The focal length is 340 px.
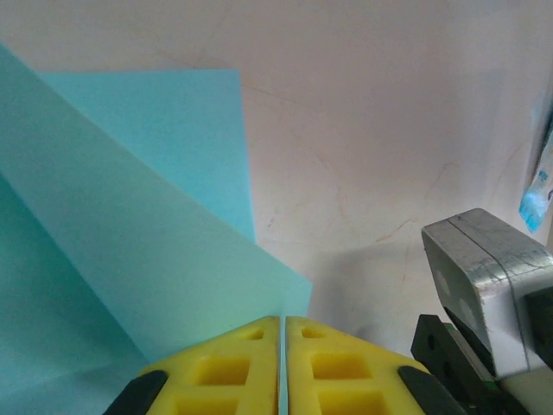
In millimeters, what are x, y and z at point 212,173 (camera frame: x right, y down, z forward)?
(-20, -10, 103)

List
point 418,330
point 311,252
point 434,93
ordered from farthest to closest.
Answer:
1. point 434,93
2. point 418,330
3. point 311,252

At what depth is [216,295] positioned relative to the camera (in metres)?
0.085

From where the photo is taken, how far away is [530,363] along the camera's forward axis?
3.79 inches

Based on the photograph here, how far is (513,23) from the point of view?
261 millimetres

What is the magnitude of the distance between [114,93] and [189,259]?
0.146 feet

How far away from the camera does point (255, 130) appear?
4.43 inches

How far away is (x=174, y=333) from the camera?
8.1 cm

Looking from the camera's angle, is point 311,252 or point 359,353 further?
point 311,252

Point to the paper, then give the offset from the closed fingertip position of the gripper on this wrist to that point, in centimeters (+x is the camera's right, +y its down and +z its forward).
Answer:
(155, 242), offset (-3.2, -2.6, -0.9)

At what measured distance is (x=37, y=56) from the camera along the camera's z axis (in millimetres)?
71

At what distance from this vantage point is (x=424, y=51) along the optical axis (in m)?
0.178

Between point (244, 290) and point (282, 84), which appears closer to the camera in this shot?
point (244, 290)

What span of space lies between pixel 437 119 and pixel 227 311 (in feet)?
0.576

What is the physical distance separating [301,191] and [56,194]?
8.3 centimetres

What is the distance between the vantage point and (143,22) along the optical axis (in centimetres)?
8.4

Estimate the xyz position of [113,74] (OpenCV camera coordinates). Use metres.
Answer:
(-0.039, -0.032, 0.081)

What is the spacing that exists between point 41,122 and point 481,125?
10.71 inches
